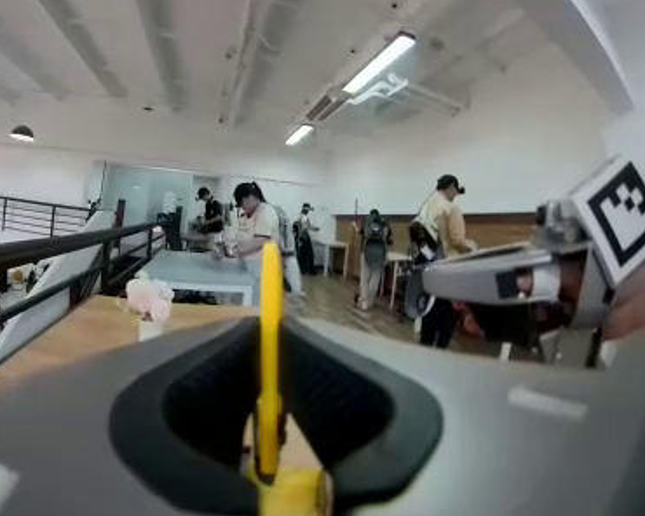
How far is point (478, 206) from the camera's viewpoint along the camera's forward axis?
10.376 ft

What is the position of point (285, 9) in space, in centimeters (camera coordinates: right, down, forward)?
(-28.1, -264.6, 201.3)

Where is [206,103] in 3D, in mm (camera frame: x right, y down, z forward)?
(-2395, -3218, 4516)

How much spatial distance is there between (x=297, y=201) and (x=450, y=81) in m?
3.955

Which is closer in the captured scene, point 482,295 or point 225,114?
point 482,295

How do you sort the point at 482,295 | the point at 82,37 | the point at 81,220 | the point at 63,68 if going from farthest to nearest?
the point at 81,220 > the point at 63,68 > the point at 82,37 > the point at 482,295

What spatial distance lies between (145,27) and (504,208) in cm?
484.8

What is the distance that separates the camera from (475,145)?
9.915 ft

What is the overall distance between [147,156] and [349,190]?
4548mm

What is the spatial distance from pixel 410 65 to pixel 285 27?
163.5cm

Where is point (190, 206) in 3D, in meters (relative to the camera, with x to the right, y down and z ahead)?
(-2.950, -1.074, 5.362)

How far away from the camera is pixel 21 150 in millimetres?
3044

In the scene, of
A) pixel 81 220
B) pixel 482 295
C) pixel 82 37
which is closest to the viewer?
pixel 482 295

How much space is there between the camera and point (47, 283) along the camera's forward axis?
2.325m

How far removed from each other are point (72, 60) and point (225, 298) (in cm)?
477.7

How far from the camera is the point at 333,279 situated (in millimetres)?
5782

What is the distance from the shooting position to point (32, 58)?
184.7 cm

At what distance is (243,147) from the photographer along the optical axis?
527.5cm

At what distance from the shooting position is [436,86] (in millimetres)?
3089

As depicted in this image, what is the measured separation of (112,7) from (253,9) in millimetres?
1926

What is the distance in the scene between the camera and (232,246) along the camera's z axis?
1.970 meters

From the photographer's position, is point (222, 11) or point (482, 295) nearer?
point (482, 295)

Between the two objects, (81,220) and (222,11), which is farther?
(81,220)
